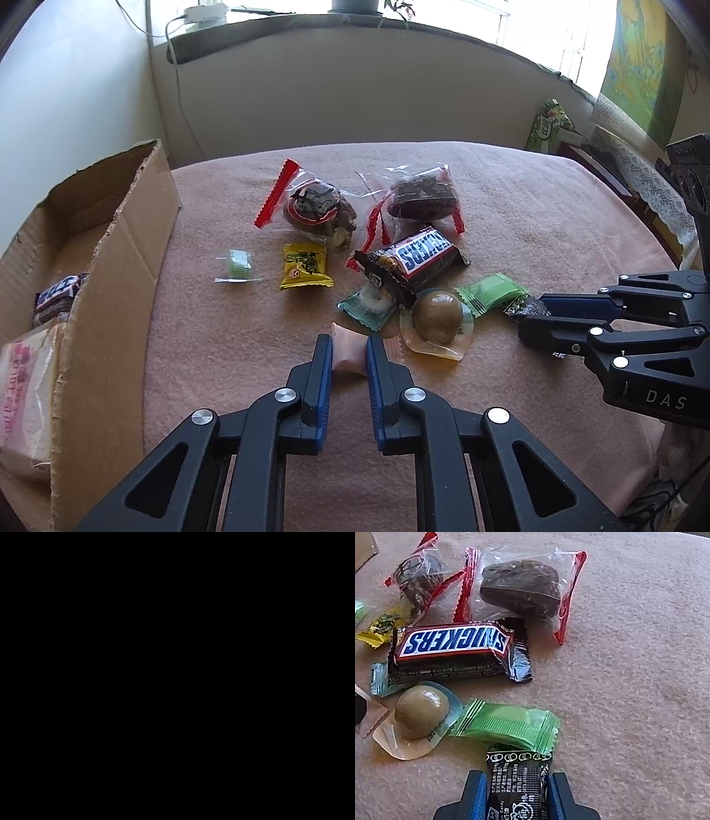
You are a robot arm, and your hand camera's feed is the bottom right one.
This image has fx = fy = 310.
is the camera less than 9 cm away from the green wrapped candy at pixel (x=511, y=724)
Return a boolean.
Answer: False
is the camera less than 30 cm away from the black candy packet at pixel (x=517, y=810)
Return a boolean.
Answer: True
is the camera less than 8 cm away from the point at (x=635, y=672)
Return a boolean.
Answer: False
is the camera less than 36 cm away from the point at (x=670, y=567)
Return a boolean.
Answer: True
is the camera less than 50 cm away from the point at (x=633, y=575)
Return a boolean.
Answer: True
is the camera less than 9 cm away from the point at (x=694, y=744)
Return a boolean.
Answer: False
